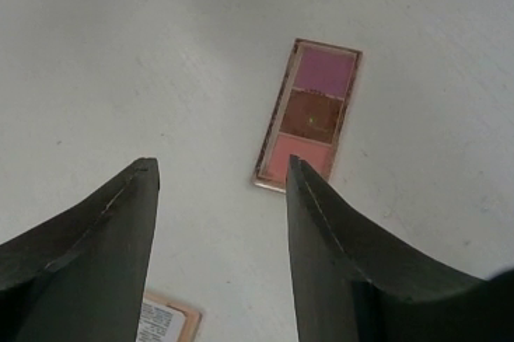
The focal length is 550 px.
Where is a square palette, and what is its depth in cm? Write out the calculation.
Position in the image: (320, 76)
Opposite edges: (274, 109), (340, 127)
Size in the image = √((340 - 274)² + (127 - 109)²) = 68 px
Real size ≈ 4.4 cm
Distance from the camera = focal length · real size / size in the image = 550 · 4.4 / 68 = 35.6 cm
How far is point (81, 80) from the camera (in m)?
0.39
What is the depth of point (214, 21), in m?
0.40
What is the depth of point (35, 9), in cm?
42.3
